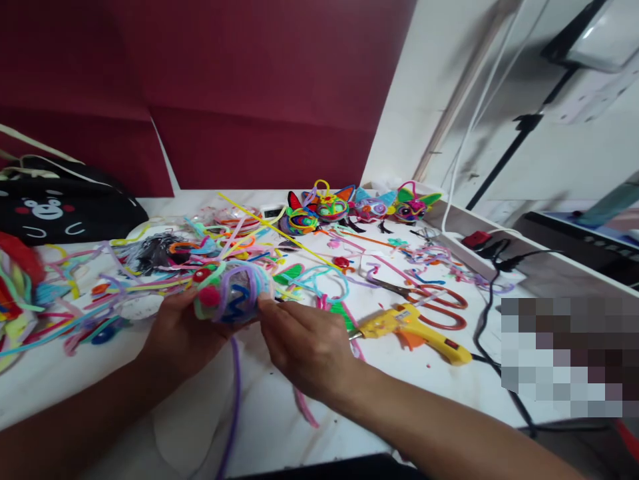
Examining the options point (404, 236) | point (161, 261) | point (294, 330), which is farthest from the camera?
point (404, 236)

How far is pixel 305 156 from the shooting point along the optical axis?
0.607 meters

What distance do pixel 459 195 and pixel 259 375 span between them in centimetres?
86.6

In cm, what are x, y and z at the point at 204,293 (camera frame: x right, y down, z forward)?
(-10.6, 6.5, 18.1)

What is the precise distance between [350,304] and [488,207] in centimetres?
79.1

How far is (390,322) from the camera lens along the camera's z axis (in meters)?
0.295

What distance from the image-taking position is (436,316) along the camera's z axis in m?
0.335

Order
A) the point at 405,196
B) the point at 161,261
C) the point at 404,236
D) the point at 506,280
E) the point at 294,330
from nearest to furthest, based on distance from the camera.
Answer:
the point at 294,330
the point at 161,261
the point at 506,280
the point at 404,236
the point at 405,196

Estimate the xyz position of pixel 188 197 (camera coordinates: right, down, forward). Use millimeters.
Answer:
(-360, -154, 544)

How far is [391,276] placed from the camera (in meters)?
0.404

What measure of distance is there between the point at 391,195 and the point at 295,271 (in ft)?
1.264

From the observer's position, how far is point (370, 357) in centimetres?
27.8

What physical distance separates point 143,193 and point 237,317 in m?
0.539

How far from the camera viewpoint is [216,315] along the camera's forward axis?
0.185m

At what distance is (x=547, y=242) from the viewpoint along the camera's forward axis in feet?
3.081

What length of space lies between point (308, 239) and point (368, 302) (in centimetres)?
23.8

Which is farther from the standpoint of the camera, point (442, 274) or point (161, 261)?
point (442, 274)

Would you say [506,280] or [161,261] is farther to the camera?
[506,280]

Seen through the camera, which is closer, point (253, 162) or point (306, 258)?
point (306, 258)

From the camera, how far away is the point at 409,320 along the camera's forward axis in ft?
0.993

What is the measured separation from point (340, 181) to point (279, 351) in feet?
1.975

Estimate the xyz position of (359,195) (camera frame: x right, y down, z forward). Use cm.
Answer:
(11.2, -16.8, 60.5)

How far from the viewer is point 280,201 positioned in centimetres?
57.2
